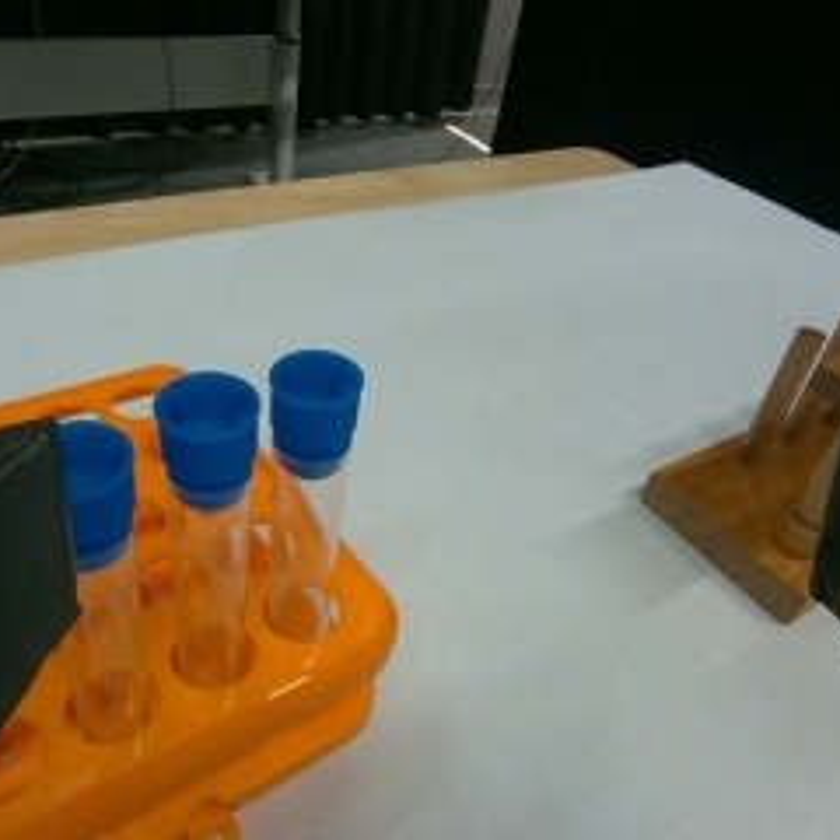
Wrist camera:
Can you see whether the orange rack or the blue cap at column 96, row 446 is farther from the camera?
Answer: the orange rack
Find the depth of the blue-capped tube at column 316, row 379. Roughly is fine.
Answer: 5 inches
